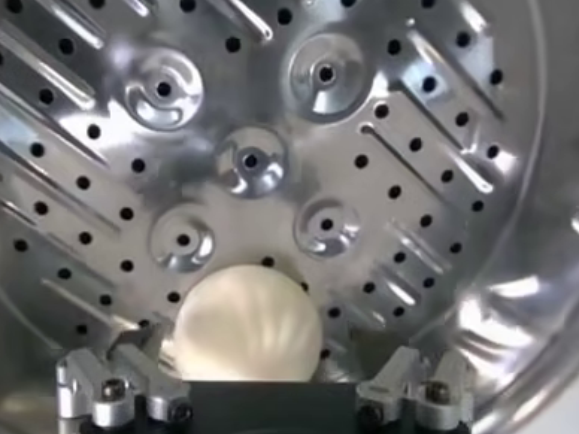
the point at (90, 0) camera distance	191 mm.
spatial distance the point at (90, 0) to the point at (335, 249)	161 mm.
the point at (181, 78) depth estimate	209 mm.
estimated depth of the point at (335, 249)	255 mm.
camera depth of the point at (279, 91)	219 mm.
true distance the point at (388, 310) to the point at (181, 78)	164 mm.
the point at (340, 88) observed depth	223 mm.
